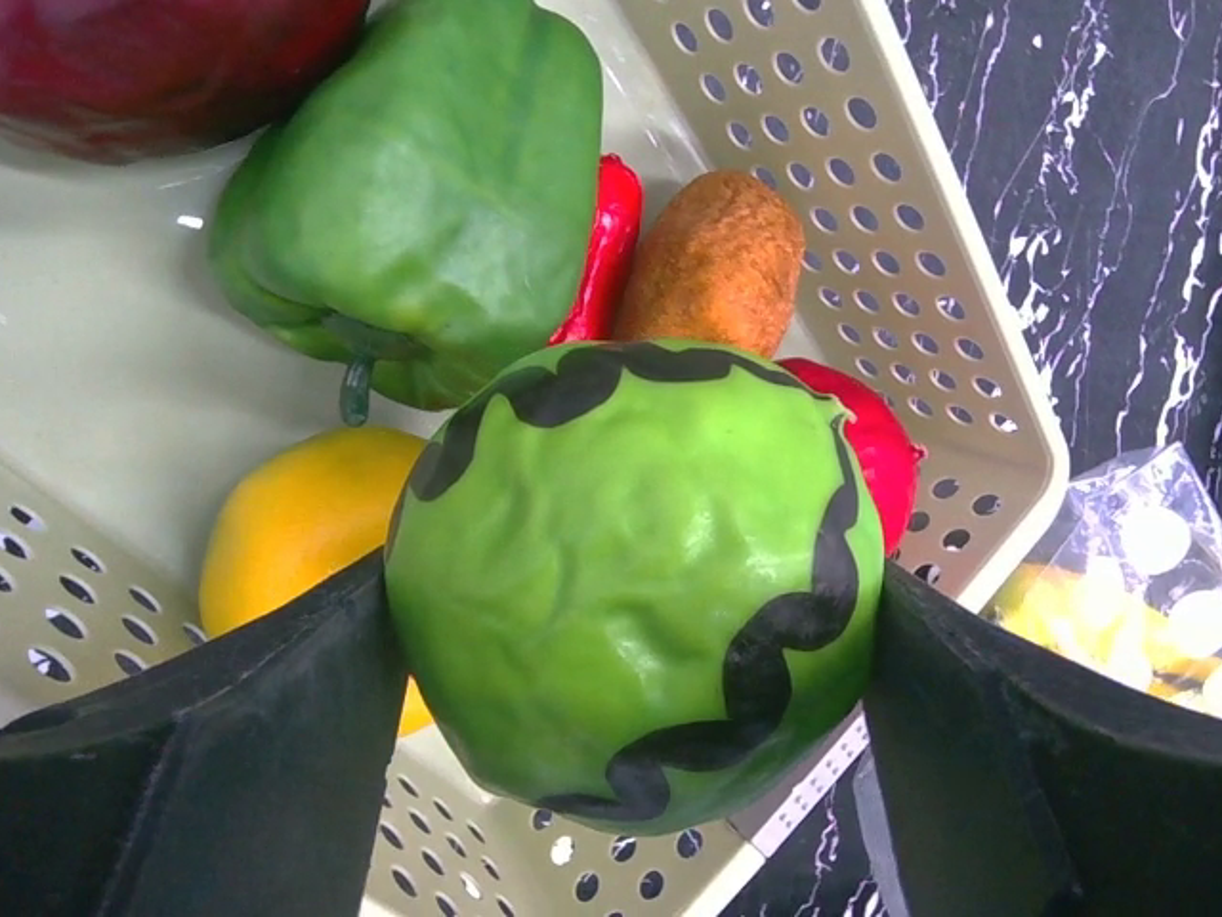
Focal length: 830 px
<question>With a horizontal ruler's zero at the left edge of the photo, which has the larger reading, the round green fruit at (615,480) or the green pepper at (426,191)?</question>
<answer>The round green fruit.</answer>
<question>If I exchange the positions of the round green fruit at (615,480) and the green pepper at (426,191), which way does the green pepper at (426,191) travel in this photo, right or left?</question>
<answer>Right.</answer>
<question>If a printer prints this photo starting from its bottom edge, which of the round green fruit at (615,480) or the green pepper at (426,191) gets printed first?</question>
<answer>The round green fruit.</answer>
